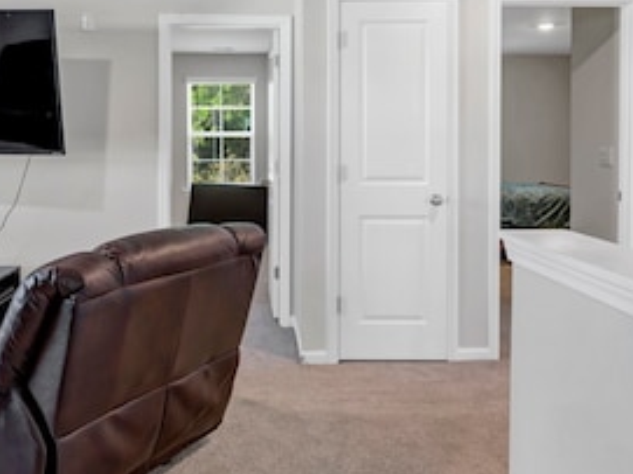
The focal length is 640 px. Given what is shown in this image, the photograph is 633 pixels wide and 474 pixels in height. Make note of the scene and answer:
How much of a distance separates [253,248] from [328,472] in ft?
2.81

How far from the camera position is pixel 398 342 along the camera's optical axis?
3667mm

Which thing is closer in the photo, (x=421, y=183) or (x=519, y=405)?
(x=519, y=405)

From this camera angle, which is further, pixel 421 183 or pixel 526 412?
pixel 421 183

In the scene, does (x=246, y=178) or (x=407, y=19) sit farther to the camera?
(x=246, y=178)

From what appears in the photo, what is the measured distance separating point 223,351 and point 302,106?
60.5 inches

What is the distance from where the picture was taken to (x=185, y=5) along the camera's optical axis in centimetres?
399

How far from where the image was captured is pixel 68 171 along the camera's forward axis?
411 centimetres

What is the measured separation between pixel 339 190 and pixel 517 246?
194 centimetres

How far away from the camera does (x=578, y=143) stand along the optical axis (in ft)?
15.0

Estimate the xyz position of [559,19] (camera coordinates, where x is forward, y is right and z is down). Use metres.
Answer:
(6.12, 2.32, -2.12)

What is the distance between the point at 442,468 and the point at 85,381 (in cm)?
137

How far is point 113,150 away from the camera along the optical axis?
4.13 metres

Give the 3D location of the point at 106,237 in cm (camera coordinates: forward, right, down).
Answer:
(420, -141, -2)

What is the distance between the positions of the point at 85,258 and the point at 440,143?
7.38 ft

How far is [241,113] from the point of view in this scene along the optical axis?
24.6ft

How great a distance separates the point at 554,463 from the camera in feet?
5.10

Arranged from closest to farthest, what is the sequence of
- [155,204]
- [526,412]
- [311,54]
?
[526,412], [311,54], [155,204]

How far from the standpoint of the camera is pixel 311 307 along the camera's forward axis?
3581 mm

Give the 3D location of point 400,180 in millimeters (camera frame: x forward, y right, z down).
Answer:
(3547, 449, -326)

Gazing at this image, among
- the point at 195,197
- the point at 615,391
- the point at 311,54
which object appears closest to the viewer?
the point at 615,391

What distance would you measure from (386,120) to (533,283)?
2.02 metres

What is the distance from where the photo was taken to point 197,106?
7450 mm
